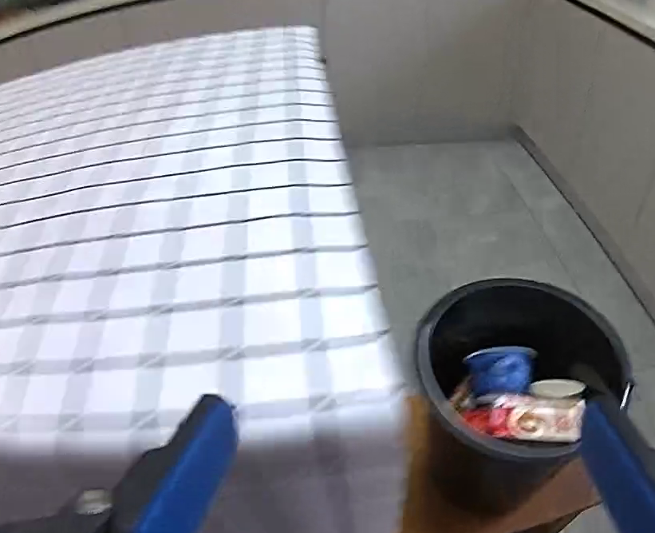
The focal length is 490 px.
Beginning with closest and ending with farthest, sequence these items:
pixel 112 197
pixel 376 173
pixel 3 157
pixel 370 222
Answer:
pixel 112 197
pixel 3 157
pixel 370 222
pixel 376 173

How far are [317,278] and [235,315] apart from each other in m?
0.058

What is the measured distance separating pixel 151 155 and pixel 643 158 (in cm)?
137.1

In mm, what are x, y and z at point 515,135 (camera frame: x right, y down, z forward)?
(857, -612, 2080)

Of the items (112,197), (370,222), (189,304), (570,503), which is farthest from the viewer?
(370,222)

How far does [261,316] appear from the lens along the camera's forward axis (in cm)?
29.6

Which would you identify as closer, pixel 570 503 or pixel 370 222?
pixel 570 503

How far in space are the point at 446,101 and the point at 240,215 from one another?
1.835 meters

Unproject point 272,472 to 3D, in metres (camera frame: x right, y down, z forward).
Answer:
(-0.033, 0.112, 0.251)

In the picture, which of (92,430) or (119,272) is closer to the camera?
(92,430)

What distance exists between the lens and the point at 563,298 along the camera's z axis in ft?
1.813

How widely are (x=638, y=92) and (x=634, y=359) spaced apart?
0.809m

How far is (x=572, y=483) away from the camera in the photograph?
1.995ft

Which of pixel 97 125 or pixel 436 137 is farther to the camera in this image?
pixel 436 137

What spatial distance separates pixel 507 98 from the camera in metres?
1.978

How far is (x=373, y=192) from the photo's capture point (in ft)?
6.097

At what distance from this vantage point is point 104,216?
0.383 metres

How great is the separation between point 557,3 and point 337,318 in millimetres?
1776

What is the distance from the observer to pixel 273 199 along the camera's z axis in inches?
15.15

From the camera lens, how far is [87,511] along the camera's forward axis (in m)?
0.077

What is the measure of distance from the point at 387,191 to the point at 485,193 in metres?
0.386

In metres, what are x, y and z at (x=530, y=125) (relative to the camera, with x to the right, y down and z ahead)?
(0.862, -0.615, 1.919)

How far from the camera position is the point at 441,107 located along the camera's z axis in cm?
199.9
